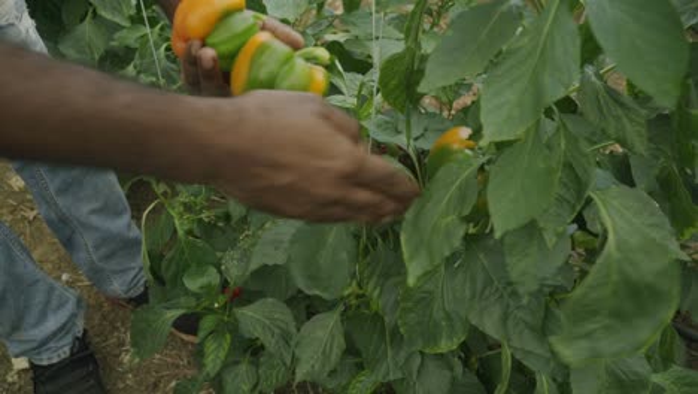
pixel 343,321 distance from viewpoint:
1298 mm.
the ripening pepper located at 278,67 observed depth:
1052 mm.
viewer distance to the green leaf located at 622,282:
838 mm.
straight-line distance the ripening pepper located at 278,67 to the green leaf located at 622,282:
396 mm.
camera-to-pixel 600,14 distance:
763 mm.
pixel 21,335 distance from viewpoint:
1479 mm.
